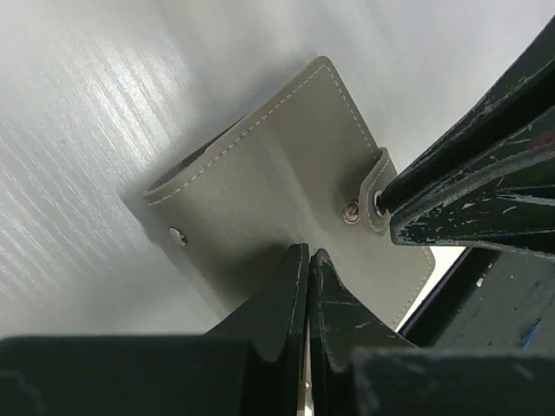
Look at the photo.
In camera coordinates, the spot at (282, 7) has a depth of 6.2 inches.
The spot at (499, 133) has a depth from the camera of 4.9 inches.
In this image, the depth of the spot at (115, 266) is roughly 5.2 inches.
